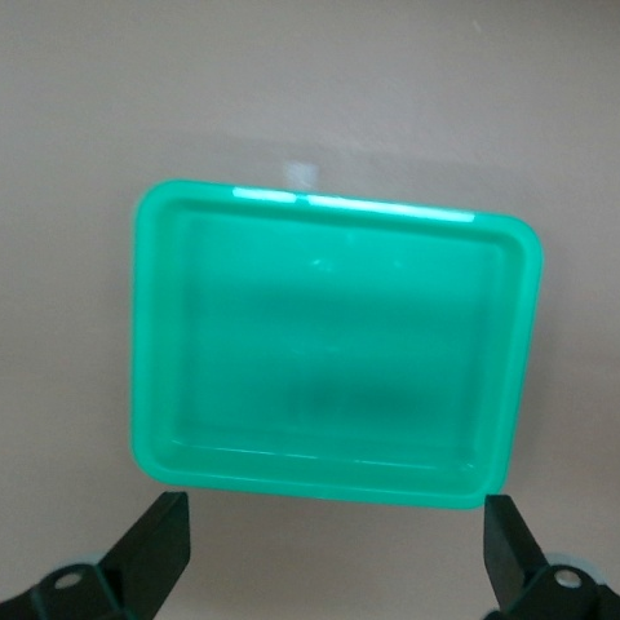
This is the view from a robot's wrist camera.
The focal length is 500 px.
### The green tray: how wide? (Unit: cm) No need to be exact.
33 cm

